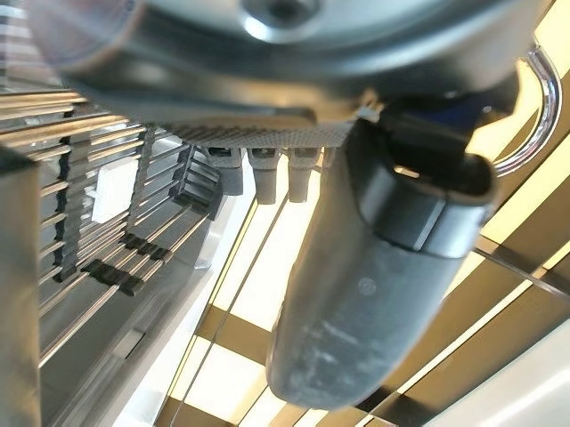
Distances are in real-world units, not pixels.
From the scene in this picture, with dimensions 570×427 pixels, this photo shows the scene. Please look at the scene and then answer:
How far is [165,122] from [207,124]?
0.010 m

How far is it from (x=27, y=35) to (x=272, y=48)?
0.634 feet

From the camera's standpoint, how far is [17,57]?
15.0 centimetres

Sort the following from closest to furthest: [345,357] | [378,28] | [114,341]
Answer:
[378,28] < [345,357] < [114,341]

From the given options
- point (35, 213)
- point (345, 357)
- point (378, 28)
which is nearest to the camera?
point (378, 28)

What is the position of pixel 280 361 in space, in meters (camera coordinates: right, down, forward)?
(-0.004, 0.039, 0.077)

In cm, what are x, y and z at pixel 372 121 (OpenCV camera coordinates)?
(1.6, -2.1, 5.5)

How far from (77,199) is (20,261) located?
0.164m

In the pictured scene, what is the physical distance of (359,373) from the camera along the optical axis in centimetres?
6.7

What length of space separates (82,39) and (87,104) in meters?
0.175

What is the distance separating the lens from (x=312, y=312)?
64mm

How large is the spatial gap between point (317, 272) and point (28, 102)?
0.176m

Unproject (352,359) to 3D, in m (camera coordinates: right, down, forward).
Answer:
(0.013, 0.032, 0.065)

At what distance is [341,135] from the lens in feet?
0.258

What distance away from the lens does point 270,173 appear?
151mm

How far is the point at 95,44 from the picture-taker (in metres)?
0.049

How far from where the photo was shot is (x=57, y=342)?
0.231 meters

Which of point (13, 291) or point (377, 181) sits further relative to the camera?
point (13, 291)

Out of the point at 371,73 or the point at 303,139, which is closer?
the point at 371,73

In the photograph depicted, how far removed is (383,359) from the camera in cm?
6.3

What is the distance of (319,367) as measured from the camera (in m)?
0.069

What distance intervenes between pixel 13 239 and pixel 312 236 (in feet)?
0.350

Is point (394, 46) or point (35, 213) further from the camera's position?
point (35, 213)
